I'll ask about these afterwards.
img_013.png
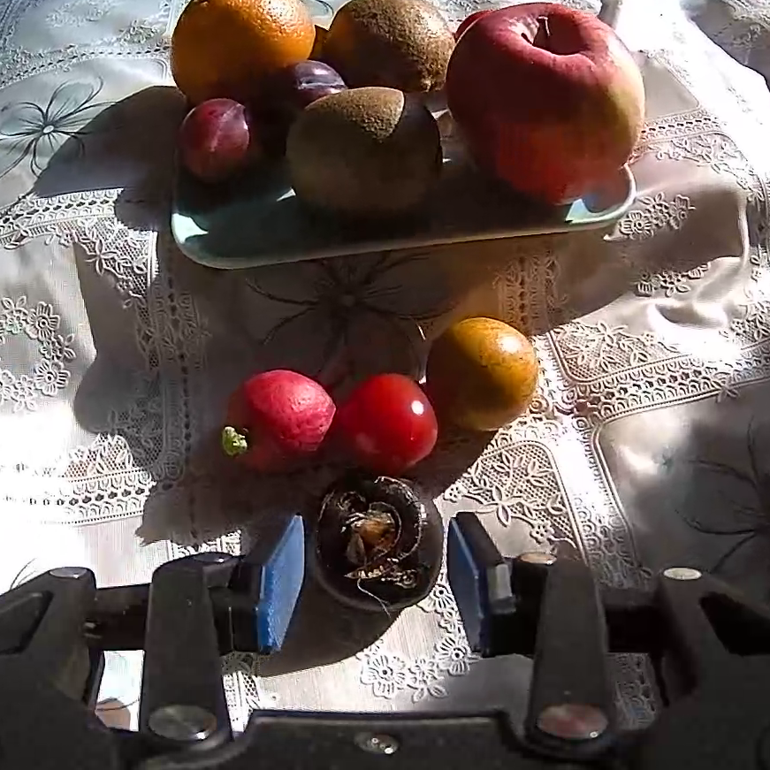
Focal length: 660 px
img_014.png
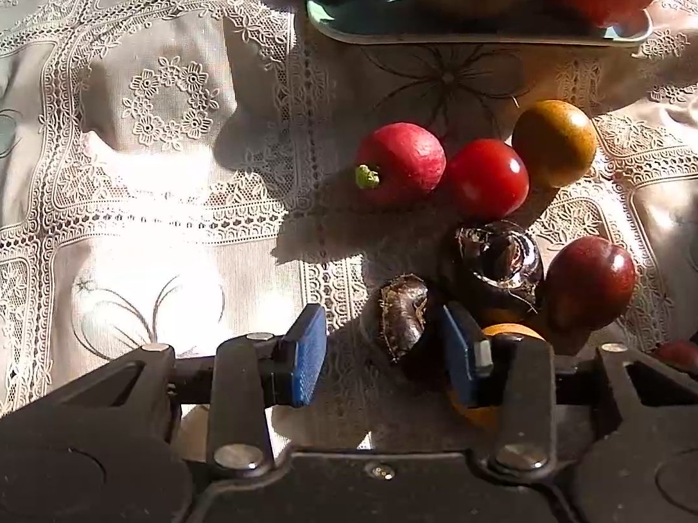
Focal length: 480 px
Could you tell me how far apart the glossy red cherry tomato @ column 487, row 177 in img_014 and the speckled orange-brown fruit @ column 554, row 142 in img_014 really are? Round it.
That's roughly 3 cm.
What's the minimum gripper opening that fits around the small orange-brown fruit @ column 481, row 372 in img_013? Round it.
4 cm wide.
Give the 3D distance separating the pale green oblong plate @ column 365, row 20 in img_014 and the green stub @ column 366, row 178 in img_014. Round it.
9 cm or so.
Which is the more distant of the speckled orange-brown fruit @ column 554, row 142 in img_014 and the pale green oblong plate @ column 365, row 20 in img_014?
The pale green oblong plate lies farther out.
